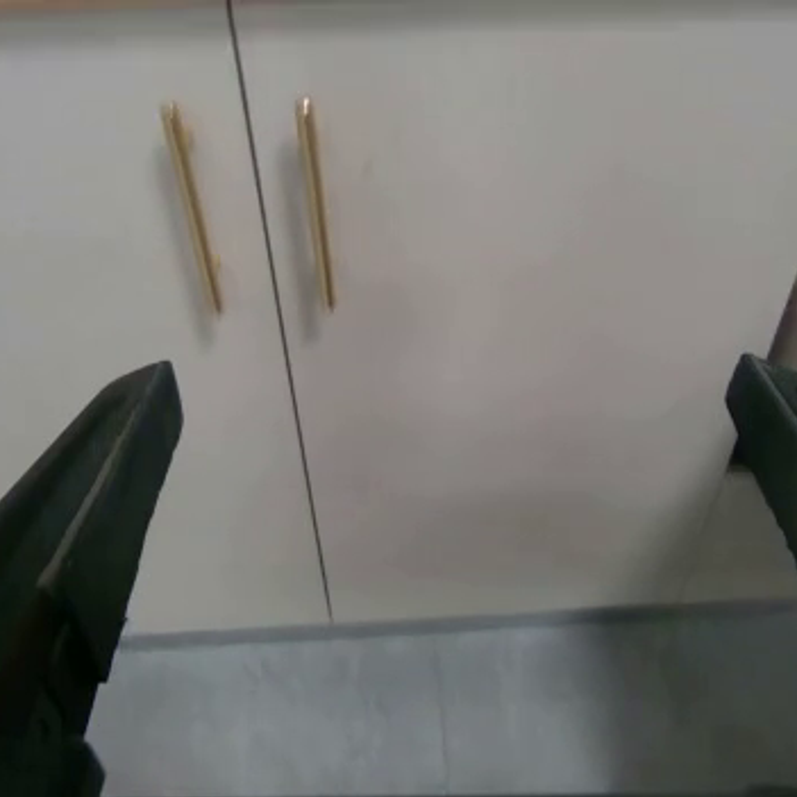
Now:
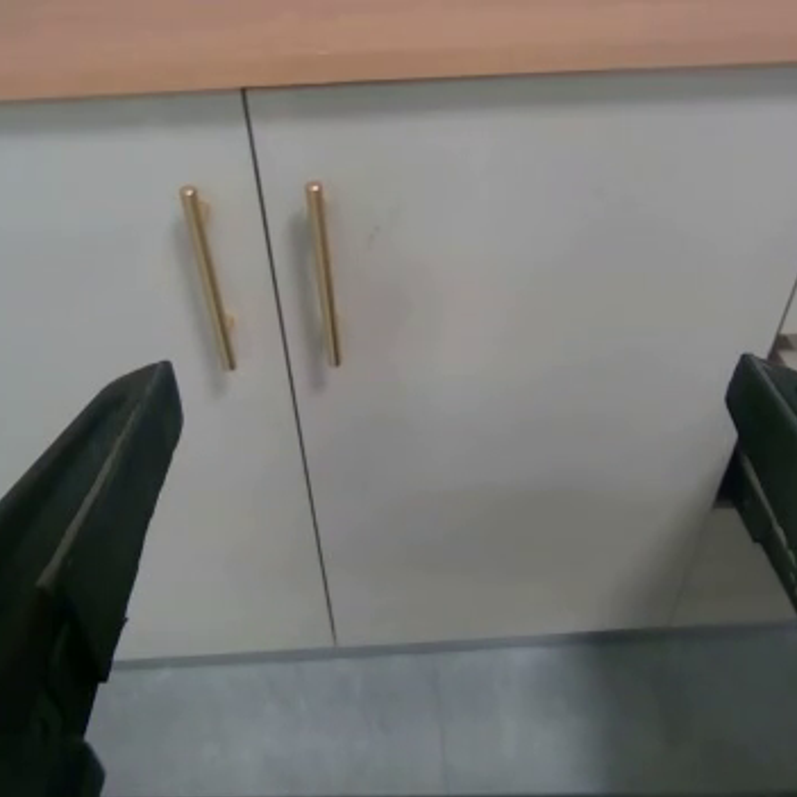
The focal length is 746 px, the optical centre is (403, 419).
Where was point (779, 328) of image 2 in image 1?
[796, 282]
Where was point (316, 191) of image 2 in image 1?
[307, 108]
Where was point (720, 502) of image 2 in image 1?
[737, 475]
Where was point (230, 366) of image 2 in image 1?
[218, 313]
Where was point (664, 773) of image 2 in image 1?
[674, 755]
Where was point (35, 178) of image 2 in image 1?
[4, 96]
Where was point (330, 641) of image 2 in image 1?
[326, 620]
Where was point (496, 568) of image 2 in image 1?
[499, 539]
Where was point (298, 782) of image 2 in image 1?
[293, 765]
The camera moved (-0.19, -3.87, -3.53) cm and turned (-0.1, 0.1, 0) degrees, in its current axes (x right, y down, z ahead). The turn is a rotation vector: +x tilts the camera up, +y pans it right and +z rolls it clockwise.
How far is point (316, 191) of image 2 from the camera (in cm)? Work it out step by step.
In image 1: (307, 108)
Lens distortion: small
Without the rotation = (307, 108) rotated by (0.1, -0.1, 0) degrees = (306, 106)
Shift in y = 106 − 191 = -85 px
Pixels from centre = 106 − 419 = -313 px
Depth = (focal length × move down − pixels from centre × move ahead) ÷ shift = (746 × (-3.87) − (-313) × (-3.53)) ÷ (-85) = (-2887.02 − 1104.89) ÷ (-85) = -3991.91 ÷ (-85) = 47.0 cm
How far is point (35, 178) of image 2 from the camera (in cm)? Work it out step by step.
In image 1: (4, 96)
Lens distortion: small
Without the rotation = (4, 96) rotated by (0.1, -0.1, 0) degrees = (2, 94)
Shift in y = 94 − 178 = -84 px
Pixels from centre = 94 − 419 = -325 px
Depth = (focal length × move down − pixels from centre × move ahead) ÷ shift = (746 × (-3.87) − (-325) × (-3.53)) ÷ (-84) = (-2887.02 − 1147.25) ÷ (-84) = -4034.27 ÷ (-84) = 48.0 cm
